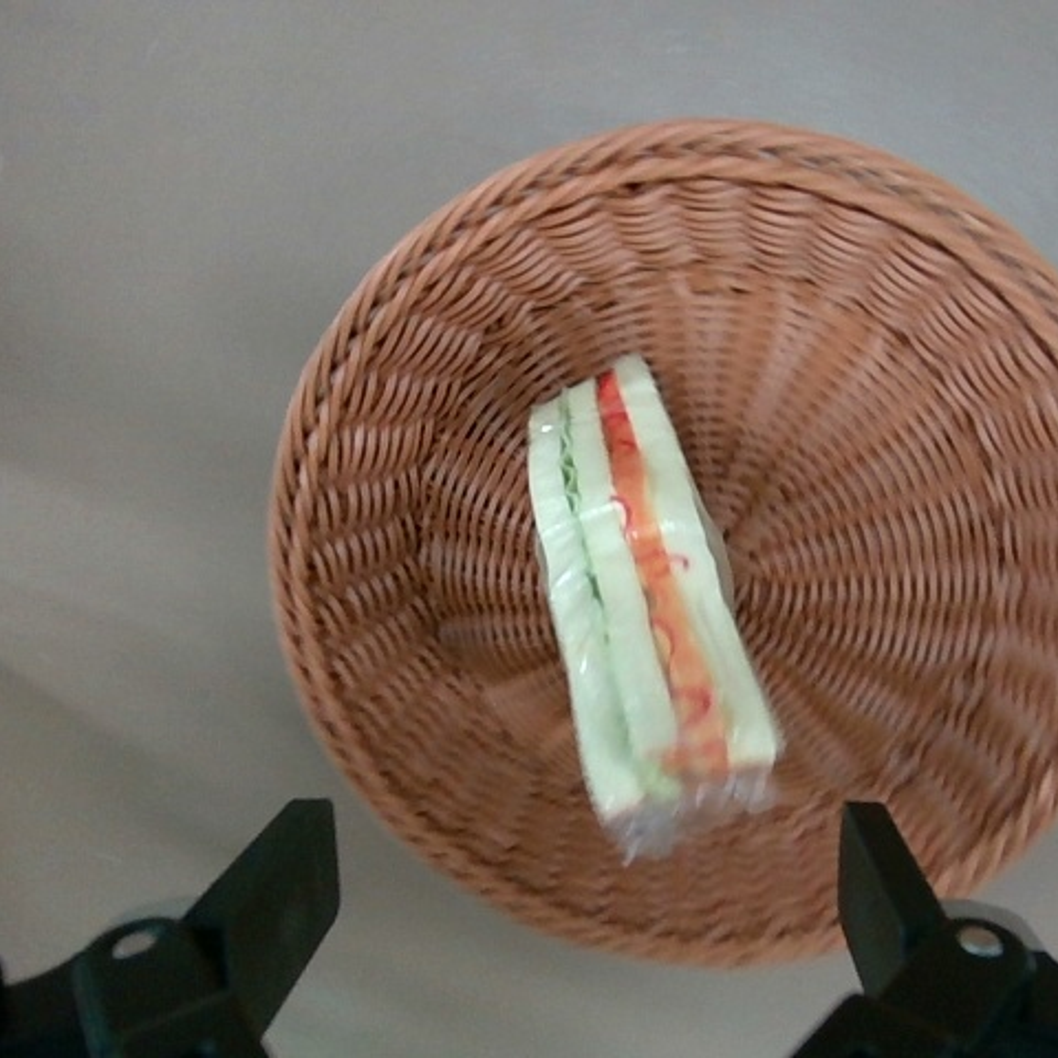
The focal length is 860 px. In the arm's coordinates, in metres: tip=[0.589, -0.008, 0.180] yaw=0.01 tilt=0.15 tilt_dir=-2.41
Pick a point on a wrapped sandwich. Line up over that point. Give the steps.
Wrapped sandwich: pixel (642, 609)
Where the gripper would land: (635, 683)
Offset right in the image ≈ 0.000 m
Offset up in the image ≈ 0.014 m
Image right, in the arm's axes = (cos(yaw), sin(yaw)) = (cos(0.01), sin(0.01)) = (1.000, 0.010)
Image up, in the arm's axes = (-sin(yaw), cos(yaw)) = (-0.010, 1.000)
Move = offset right × image right + offset up × image up = 0.000 × (1.000, 0.010) + 0.014 × (-0.010, 1.000) = (0.000, 0.014) m
Goal = tip + move = (0.589, -0.008) + (0.000, 0.014) = (0.589, 0.006) m
Distance to move = √(0.000² + 0.014²) = 0.014 m
Lined up already (within 0.02 m)? 0.014 < 0.02, so yes
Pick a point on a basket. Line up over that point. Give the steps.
Basket: pixel (940, 422)
Where the gripper would land: (635, 683)
Offset right in the image ≈ 0.096 m
Offset up in the image ≈ 0.054 m
Image right, in the arm's axes = (cos(yaw), sin(yaw)) = (cos(0.01), sin(0.01)) = (1.000, 0.010)
Image up, in the arm's axes = (-sin(yaw), cos(yaw)) = (-0.010, 1.000)
Move = offset right × image right + offset up × image up = 0.096 × (1.000, 0.010) + 0.054 × (-0.010, 1.000) = (0.095, 0.055) m
Goal = tip + move = (0.589, -0.008) + (0.095, 0.055) = (0.684, 0.047) m
Distance to move = √(0.095² + 0.055²) = 0.110 m
Lined up already (within 0.02 m)? 0.110 ≥ 0.02, so no
